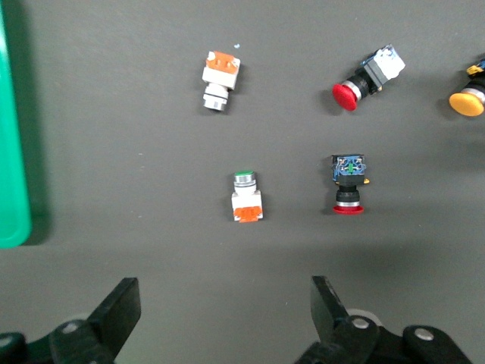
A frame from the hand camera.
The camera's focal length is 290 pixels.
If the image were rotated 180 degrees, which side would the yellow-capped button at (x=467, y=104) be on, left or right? Left.
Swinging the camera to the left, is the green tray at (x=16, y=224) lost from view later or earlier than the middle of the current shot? Later.
